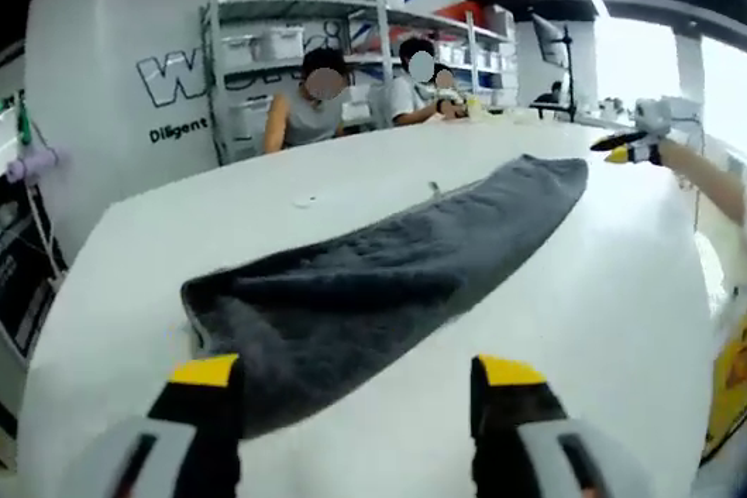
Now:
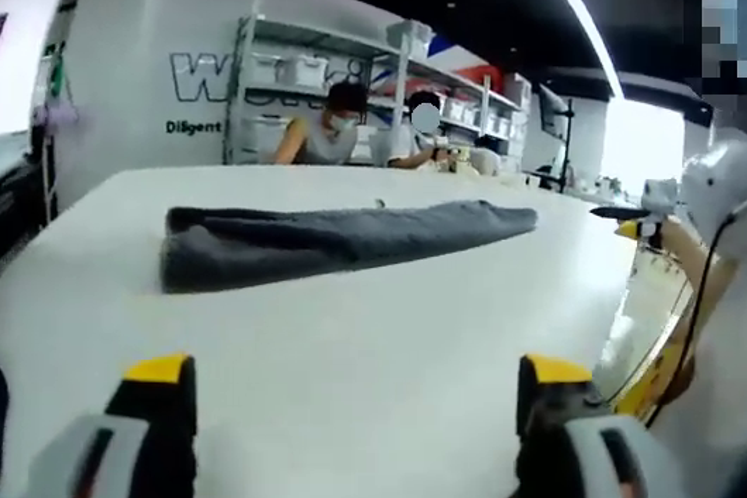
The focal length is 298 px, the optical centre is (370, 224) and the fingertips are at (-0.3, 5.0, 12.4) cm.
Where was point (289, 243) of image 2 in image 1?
[375, 303]
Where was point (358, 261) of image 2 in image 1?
[465, 294]
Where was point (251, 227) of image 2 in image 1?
[307, 285]
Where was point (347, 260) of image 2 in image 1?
[448, 299]
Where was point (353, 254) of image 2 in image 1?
[453, 289]
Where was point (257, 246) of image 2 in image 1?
[324, 312]
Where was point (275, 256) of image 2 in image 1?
[358, 326]
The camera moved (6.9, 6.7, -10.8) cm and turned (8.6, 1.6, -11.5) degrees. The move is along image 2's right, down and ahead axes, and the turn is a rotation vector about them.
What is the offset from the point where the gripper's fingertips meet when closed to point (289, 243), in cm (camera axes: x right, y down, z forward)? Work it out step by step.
In image 1: (375, 303)
Lens distortion: small
Without the rotation = (375, 303) rotated by (-8.6, -1.6, 11.5) degrees = (345, 352)
Shift in y = 352 − 243 = 109 px
Pixels from centre = 352 − 224 = 128 px
Depth = (focal length × move down − pixels from centre × move ahead) ÷ shift = (298 × 6.7 − 128 × (-10.8)) ÷ 109 = (1996.6 − (-1382.4)) ÷ 109 = 3379 ÷ 109 = 31.0 cm
Right of the camera ≈ -8.6 cm
Down from the camera ≈ 2.0 cm
Offset = (right, down, depth) − fingertips = (-8.6, 2.0, 31.0) − (-0.3, 5.0, 12.4) = (-8.3, -3.0, 18.6) cm
Between the fingers? no
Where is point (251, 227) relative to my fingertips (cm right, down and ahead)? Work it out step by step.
In image 1: (307, 285)
Lens distortion: small
Without the rotation = (307, 285) rotated by (-8.6, -1.6, 11.5) degrees = (280, 318)
Shift in y = 318 − 227 = 91 px
Pixels from centre = 318 − 224 = 94 px
Depth = (focal length × move down − pixels from centre × move ahead) ÷ shift = (298 × 6.7 − 94 × (-10.8)) ÷ 91 = (1996.6 − (-1015.2)) ÷ 91 = 3011.8 ÷ 91 = 33.1 cm
Right of the camera ≈ -14.0 cm
Down from the camera ≈ 0.4 cm
Offset = (right, down, depth) − fingertips = (-14.0, 0.4, 33.1) − (-0.3, 5.0, 12.4) = (-13.7, -4.6, 20.7) cm
Between the fingers? no
